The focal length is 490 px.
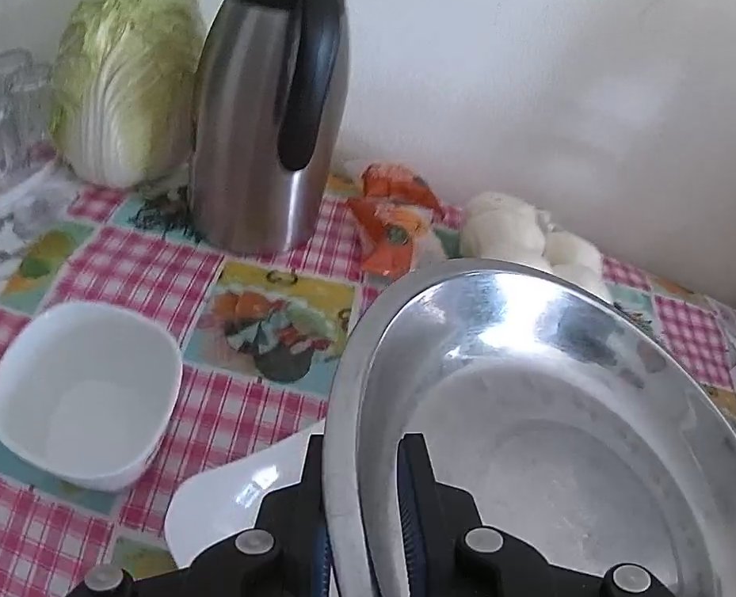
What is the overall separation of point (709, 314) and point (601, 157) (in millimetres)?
271

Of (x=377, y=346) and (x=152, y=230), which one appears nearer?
(x=377, y=346)

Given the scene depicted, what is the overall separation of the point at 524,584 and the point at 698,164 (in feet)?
2.126

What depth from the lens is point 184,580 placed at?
0.064 meters

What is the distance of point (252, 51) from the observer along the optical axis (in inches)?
12.04

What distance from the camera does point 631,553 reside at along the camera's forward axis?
5.98 inches

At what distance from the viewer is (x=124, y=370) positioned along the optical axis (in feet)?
0.929

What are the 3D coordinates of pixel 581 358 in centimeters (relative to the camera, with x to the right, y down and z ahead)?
(9.4, 2.6, 19.9)

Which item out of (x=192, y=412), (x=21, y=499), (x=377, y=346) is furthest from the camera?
(x=192, y=412)

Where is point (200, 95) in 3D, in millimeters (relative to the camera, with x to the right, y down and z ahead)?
(-128, -159, 339)

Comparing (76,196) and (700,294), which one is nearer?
(76,196)

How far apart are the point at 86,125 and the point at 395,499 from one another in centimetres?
39.0

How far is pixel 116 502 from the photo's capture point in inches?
9.56

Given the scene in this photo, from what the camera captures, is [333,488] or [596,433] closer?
[333,488]

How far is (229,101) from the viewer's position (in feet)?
1.083

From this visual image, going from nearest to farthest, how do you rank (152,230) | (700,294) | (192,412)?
1. (192,412)
2. (152,230)
3. (700,294)

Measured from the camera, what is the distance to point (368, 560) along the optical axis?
0.082m

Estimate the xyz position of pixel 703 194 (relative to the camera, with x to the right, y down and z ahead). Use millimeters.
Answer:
(456, -148, 540)

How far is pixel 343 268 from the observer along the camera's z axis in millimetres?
434

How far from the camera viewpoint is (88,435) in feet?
0.861

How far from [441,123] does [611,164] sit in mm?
219

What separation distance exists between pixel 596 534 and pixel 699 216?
23.48 inches

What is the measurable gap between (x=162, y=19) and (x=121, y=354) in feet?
0.845
